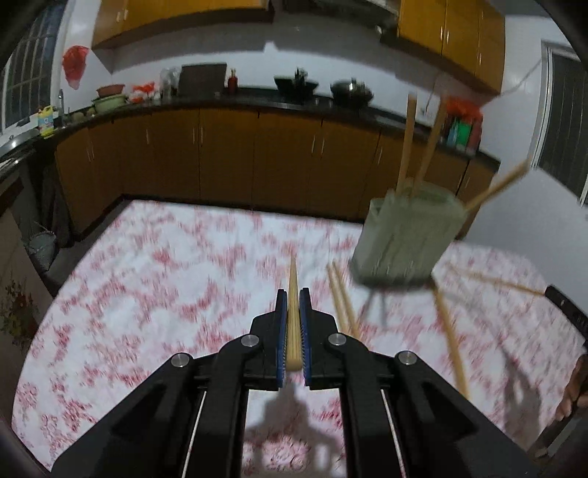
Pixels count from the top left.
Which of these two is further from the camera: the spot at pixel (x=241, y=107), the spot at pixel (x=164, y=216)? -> The spot at pixel (x=241, y=107).
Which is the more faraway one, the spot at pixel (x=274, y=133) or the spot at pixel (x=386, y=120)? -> The spot at pixel (x=386, y=120).
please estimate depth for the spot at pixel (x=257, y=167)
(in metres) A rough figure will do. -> 1.4 metres.
